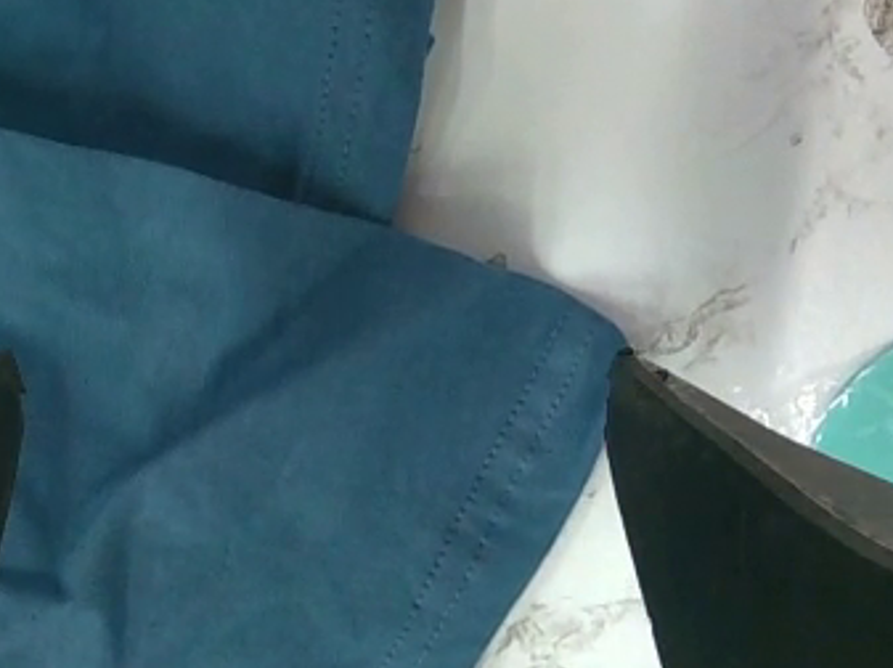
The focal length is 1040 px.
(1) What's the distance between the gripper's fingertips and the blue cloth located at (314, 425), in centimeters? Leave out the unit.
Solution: 4.7
